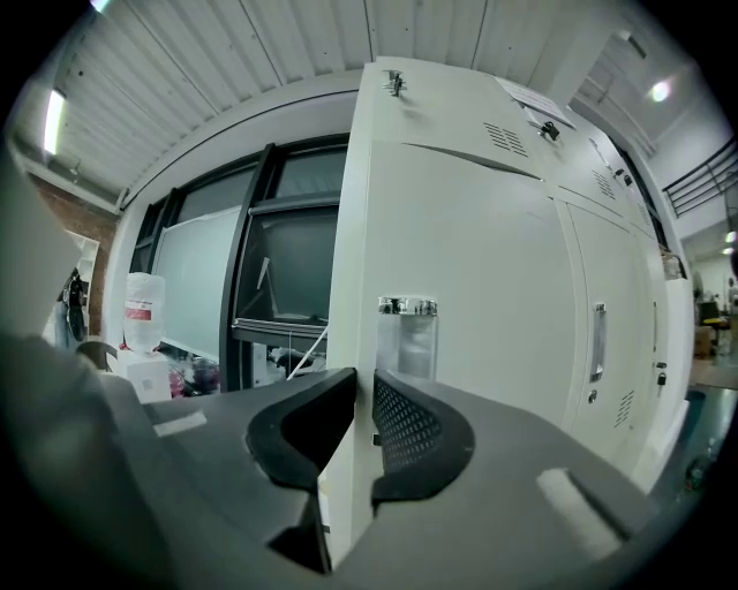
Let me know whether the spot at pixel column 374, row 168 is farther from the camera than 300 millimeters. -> nope
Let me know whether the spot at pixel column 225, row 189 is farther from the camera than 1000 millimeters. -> yep
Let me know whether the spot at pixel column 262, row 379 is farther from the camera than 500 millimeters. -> yep
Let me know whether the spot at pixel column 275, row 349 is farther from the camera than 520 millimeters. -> yep
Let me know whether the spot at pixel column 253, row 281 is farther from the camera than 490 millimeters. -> yep
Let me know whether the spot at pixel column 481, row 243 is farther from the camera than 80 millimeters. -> yep
